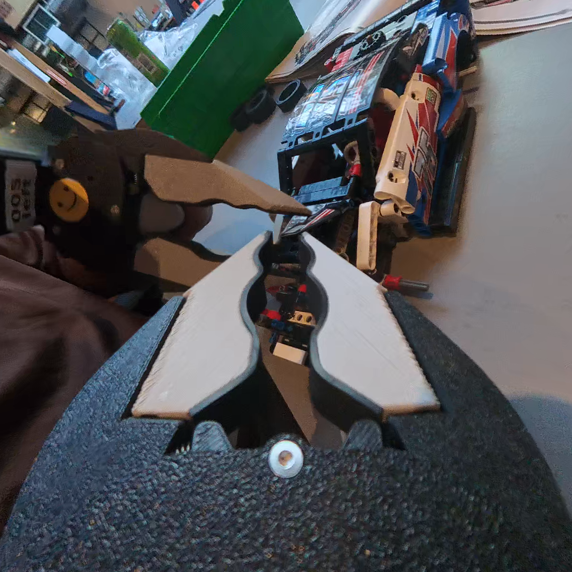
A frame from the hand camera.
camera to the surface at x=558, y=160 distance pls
That's 6.1in.

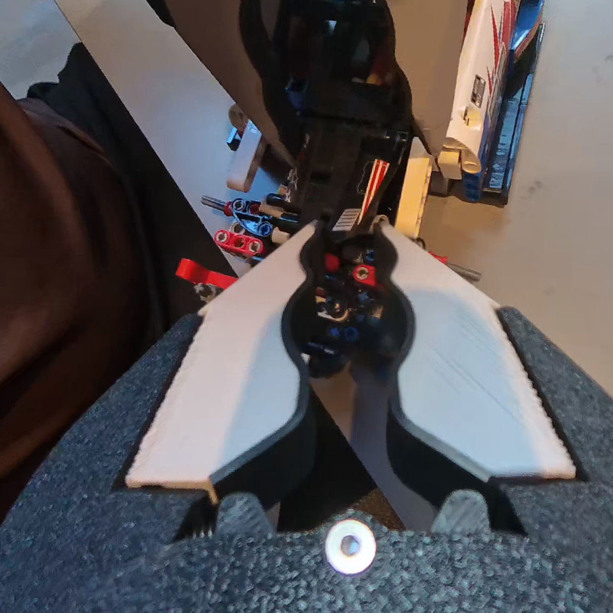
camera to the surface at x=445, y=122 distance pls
That's 5.3in.

